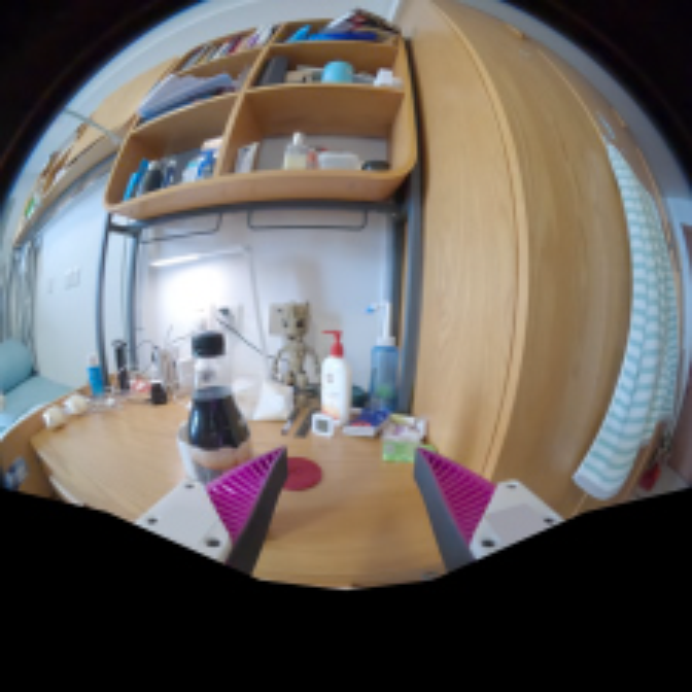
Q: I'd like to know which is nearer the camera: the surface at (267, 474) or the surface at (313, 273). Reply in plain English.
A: Of the two, the surface at (267, 474) and the surface at (313, 273), the one nearest the camera is the surface at (267, 474).
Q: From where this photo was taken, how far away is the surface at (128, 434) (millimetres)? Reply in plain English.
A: The surface at (128, 434) appears at a camera distance of 404 mm.
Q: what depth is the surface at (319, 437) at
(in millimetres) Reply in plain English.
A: The distance from the camera to the surface at (319, 437) is 513 mm.
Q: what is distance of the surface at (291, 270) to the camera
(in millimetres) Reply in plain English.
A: The camera sees the surface at (291, 270) at a depth of 753 mm.
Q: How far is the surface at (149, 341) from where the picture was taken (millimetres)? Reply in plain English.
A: The surface at (149, 341) appears at a camera distance of 750 mm.
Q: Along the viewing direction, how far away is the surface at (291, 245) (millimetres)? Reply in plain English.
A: The picture puts the surface at (291, 245) at a depth of 740 mm.
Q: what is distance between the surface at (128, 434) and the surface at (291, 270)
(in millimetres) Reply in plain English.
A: The distance of the surface at (128, 434) from the surface at (291, 270) is about 620 mm.
